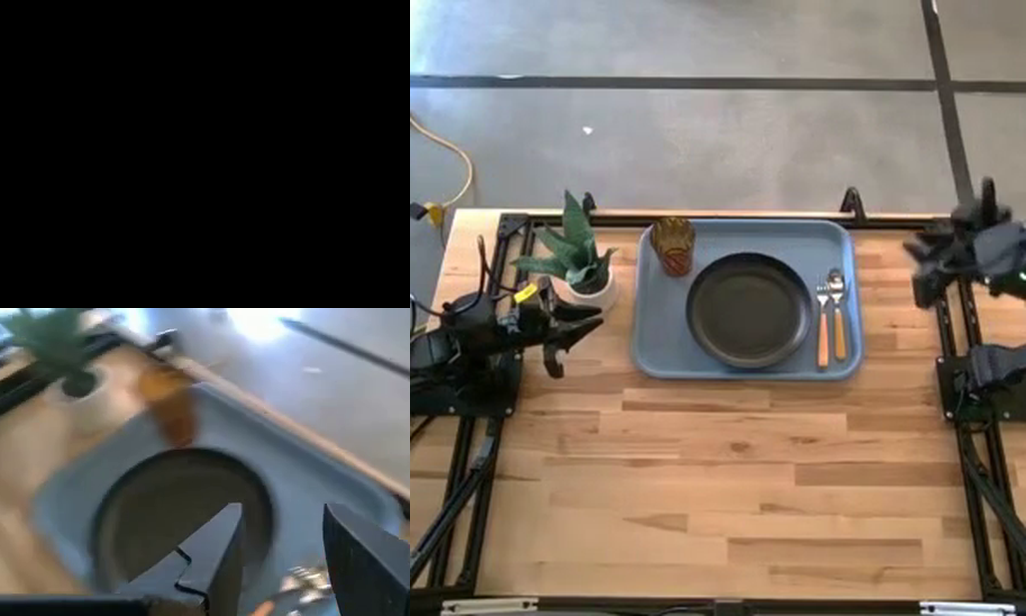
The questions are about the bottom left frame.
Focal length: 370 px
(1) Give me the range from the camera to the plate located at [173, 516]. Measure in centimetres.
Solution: 53.0 cm
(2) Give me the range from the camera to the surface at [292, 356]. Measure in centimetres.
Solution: 205.7 cm
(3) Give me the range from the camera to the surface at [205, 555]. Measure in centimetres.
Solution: 7.1 cm
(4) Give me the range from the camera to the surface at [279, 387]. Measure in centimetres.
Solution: 192.3 cm
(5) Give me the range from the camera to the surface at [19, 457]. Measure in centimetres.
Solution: 67.0 cm
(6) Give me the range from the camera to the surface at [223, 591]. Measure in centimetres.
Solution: 6.8 cm
